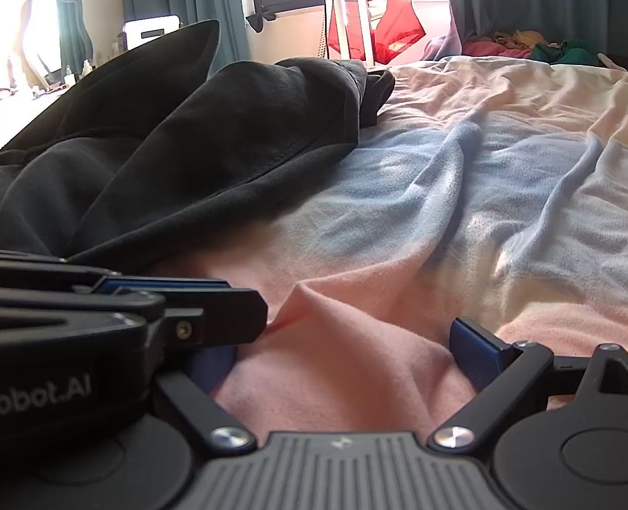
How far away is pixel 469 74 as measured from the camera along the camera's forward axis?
1.702 feet

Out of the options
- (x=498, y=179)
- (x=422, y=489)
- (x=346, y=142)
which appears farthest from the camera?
(x=346, y=142)

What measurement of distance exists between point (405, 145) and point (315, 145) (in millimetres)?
89

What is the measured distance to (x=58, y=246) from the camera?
185 mm

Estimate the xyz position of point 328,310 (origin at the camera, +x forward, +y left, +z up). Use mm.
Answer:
(142, -5, -21)

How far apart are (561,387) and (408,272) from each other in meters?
0.093

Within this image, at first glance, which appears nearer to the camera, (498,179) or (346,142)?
(498,179)

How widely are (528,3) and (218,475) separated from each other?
5.908ft

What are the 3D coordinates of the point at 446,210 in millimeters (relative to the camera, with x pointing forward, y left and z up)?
(200, -72, 24)

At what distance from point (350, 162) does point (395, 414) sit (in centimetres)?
22.2

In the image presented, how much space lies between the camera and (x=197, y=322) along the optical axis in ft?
0.336

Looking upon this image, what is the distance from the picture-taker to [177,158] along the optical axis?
24.3cm

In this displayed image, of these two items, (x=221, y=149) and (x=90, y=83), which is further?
(x=90, y=83)

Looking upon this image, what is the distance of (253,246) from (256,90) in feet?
0.503

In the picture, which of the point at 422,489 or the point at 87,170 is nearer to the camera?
the point at 422,489

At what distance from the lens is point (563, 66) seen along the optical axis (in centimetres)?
52.3

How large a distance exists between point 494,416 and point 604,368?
37 mm

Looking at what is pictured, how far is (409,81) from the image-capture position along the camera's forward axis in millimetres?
536

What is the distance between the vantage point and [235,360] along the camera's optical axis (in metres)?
0.146

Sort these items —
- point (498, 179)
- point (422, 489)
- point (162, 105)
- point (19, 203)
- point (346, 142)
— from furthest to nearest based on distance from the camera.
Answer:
point (162, 105), point (346, 142), point (498, 179), point (19, 203), point (422, 489)

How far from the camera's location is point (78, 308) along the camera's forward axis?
7.3 centimetres

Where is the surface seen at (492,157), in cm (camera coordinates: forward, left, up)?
(28.0, -14.2, 7.8)

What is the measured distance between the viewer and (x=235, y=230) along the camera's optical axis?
0.212 meters
